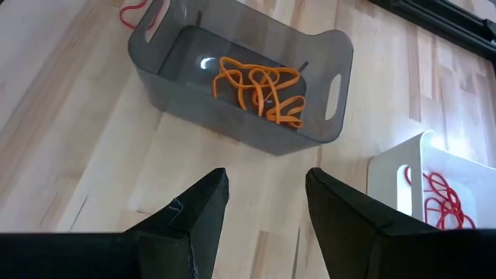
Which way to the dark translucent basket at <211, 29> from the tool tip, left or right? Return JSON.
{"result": "left"}
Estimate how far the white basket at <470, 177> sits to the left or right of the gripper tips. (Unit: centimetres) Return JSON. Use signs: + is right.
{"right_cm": 28.8}
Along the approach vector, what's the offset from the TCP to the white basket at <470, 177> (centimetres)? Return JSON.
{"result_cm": 20.0}
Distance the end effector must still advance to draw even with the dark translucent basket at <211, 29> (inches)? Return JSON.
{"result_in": 9.6}
